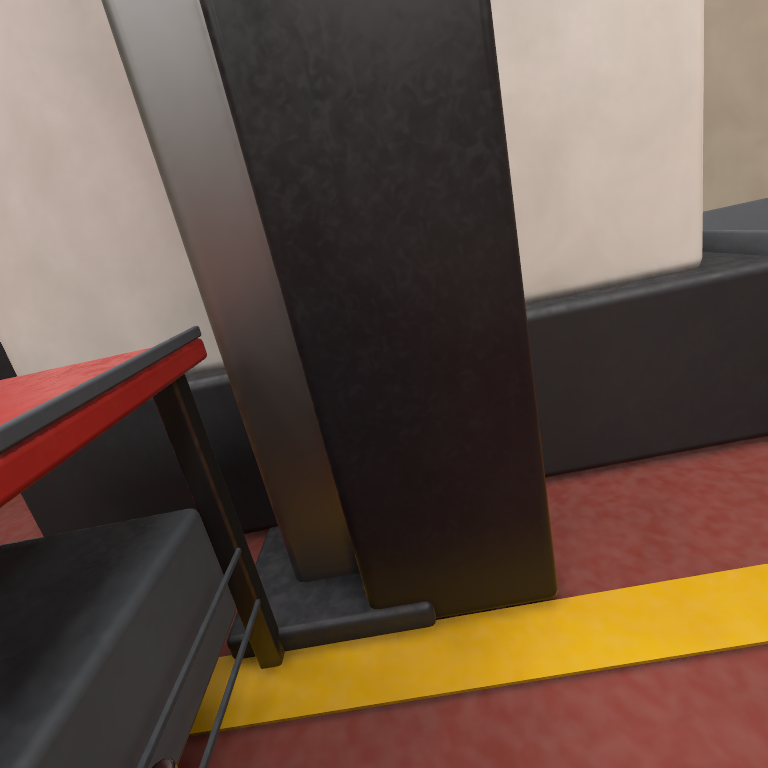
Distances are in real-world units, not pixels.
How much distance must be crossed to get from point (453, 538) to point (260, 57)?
1.078 meters

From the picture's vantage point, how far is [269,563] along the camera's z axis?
1.470 meters

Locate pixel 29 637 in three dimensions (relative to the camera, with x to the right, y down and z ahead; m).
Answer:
(-0.552, 0.395, 0.716)

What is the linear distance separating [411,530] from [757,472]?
122.4cm

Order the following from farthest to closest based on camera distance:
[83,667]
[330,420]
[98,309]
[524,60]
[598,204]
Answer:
[98,309] → [598,204] → [524,60] → [330,420] → [83,667]

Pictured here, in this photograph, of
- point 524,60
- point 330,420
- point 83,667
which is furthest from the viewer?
point 524,60

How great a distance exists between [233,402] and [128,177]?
789 mm

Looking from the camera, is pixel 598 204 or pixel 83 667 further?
pixel 598 204

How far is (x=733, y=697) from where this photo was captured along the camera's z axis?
2.958 ft

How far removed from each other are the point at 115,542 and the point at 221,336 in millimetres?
499

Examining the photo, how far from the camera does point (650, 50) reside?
1.360 metres

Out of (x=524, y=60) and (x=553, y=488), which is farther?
(x=553, y=488)

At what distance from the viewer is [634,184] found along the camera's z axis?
4.844 ft

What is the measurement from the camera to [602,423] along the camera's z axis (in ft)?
5.354

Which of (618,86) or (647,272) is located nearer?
(618,86)

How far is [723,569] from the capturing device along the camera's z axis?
118.4 cm

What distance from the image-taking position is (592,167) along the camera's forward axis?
1460 mm

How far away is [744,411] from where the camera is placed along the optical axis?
5.316 feet

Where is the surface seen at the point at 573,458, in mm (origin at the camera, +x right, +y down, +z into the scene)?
(691, 272, 1675)

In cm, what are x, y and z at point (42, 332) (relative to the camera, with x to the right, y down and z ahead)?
(-120.2, -18.1, 161.8)

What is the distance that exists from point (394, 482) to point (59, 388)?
0.684 m

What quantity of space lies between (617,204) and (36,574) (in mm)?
1820

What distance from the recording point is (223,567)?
1.079 meters
